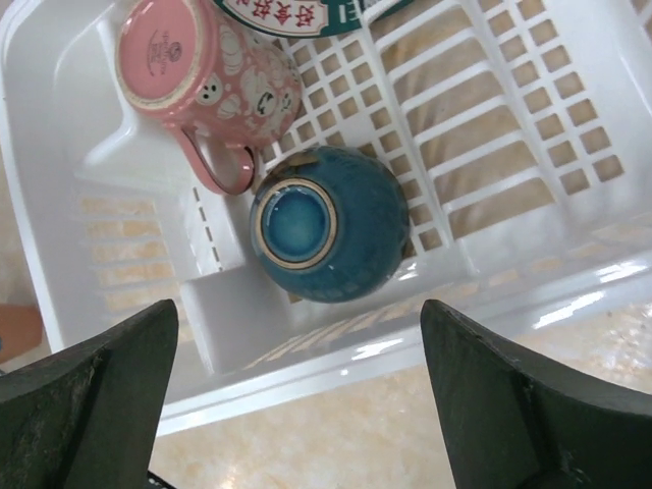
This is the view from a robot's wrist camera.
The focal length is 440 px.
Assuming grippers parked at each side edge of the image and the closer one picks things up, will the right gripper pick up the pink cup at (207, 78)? No.
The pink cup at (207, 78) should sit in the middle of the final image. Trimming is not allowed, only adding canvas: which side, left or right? Left.
